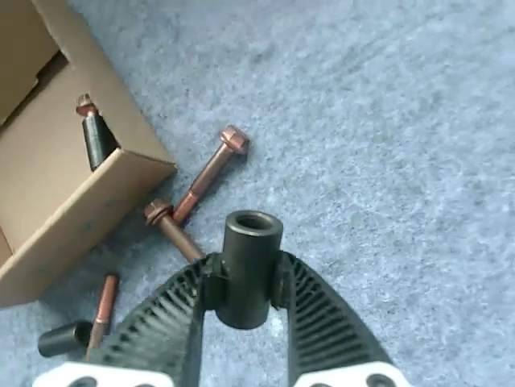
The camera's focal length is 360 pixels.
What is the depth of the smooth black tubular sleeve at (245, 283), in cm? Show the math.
Actual size ≈ 3.9 cm
Endpoints: (238, 328), (257, 211)
Apparent size = √((257 − 238)² + (328 − 211)²) = 119 px
Depth = focal length × actual size ÷ apparent size = 360 × 3.9 ÷ 119 = 11.8 cm
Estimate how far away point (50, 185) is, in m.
0.269
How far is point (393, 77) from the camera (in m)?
0.195
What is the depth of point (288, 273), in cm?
11.2
